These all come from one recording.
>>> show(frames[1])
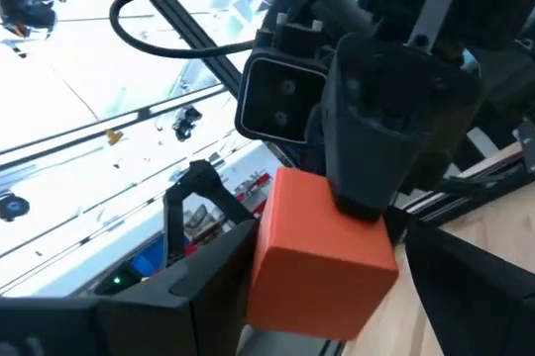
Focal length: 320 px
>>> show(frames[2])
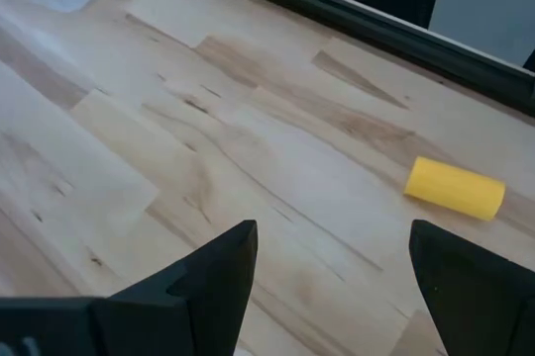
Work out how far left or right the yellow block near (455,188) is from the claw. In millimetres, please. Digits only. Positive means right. +95
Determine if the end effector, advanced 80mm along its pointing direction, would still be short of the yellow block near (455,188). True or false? True
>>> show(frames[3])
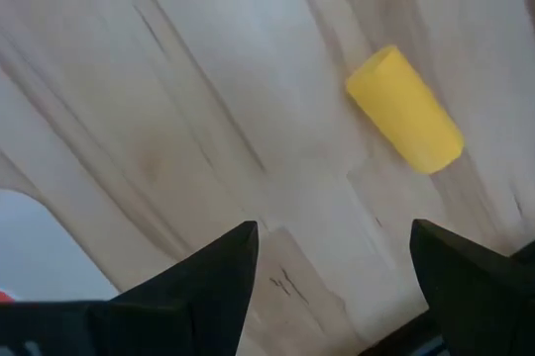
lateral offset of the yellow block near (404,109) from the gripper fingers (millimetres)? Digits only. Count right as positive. +38
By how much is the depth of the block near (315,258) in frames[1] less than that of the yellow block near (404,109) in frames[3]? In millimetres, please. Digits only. 82
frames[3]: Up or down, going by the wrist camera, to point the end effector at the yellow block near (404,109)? up
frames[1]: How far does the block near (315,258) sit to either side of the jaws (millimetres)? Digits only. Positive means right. -8
